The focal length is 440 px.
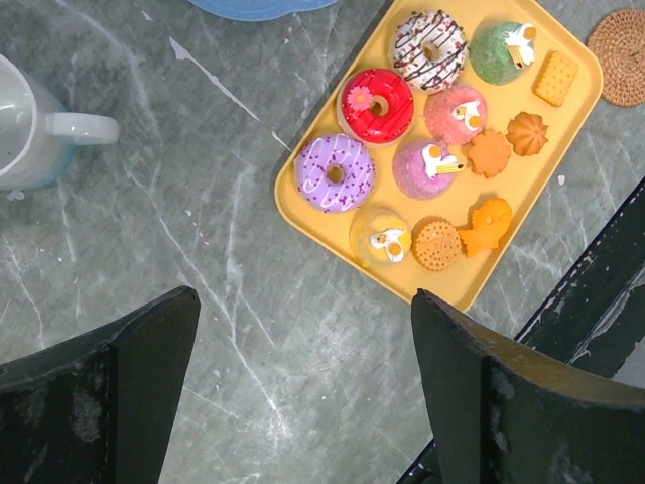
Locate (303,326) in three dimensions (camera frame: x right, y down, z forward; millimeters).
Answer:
(-17, 78, 402)

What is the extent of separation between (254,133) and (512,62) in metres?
0.240

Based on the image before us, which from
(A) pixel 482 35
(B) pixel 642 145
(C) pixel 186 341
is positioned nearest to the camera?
(C) pixel 186 341

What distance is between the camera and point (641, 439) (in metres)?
0.047

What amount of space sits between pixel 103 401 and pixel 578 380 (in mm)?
88

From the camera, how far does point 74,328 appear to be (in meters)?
0.363

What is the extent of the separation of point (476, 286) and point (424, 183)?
0.394ft

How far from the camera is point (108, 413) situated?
87 millimetres

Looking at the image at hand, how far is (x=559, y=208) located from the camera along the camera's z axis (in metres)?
0.448

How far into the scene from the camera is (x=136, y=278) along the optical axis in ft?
1.217

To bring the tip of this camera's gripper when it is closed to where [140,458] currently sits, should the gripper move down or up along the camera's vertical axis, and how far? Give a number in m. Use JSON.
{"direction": "down", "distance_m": 0.033}

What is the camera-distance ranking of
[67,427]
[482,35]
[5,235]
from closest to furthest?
[67,427] → [5,235] → [482,35]

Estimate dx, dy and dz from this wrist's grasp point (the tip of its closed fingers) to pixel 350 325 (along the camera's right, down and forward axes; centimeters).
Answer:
(3.3, 6.0, 26.2)

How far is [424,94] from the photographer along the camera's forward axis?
408 millimetres

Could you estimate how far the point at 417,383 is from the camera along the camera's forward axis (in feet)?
1.406

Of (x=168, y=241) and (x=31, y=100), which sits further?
(x=168, y=241)

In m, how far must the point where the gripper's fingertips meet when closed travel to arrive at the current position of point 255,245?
0.247

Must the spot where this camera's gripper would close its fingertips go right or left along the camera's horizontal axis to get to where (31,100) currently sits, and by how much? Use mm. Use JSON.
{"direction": "left", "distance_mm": 175}

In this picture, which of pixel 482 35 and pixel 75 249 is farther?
pixel 482 35

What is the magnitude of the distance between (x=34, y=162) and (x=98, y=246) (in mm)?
94

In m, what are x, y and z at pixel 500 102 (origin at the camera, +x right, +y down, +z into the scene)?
(0.174, -0.137, 0.425)

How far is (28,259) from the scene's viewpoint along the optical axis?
353 mm

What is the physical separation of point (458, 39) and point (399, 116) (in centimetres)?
8.8

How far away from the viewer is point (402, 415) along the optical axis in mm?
427

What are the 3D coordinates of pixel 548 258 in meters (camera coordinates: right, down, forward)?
(0.234, 0.017, 0.449)

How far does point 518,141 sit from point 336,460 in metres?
0.356
